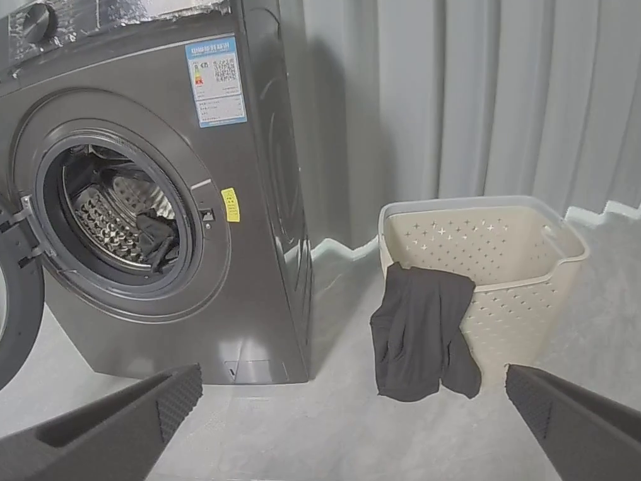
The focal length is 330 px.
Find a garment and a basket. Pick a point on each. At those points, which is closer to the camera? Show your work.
Garment: pixel (423, 333), depth ~ 50.2 cm
Basket: pixel (527, 268), depth ~ 72.9 cm
Compare the depths: 50.2 < 72.9
Answer: garment
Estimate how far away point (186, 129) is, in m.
0.42
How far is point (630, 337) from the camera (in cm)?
68.5
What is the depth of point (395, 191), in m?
1.13
